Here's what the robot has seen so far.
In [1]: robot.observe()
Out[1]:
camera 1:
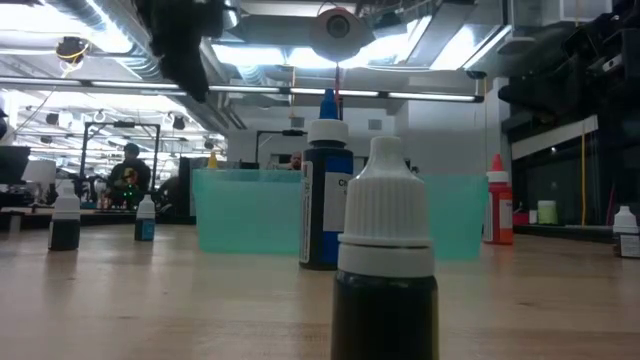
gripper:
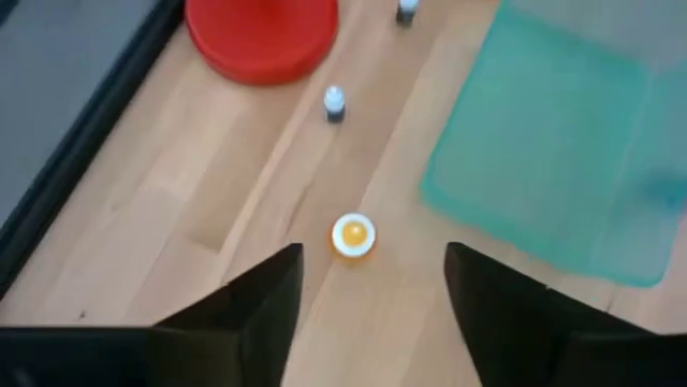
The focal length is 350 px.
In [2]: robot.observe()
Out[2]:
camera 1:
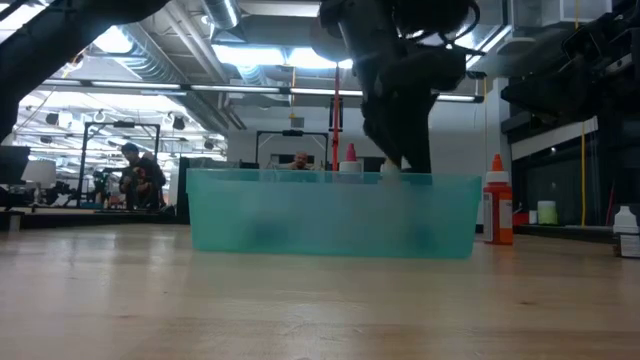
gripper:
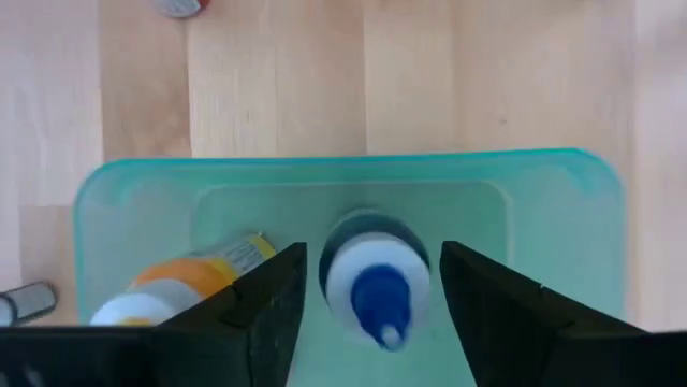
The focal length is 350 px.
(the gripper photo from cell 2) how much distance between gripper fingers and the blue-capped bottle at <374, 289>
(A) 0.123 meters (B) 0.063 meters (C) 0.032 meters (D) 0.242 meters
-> (C) 0.032 meters
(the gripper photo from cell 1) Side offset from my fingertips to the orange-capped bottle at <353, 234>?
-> left by 0.005 meters
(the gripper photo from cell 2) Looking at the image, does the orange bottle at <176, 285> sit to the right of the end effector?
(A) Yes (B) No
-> (B) No
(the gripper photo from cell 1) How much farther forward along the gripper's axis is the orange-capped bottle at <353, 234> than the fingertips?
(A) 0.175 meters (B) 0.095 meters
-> (A) 0.175 meters
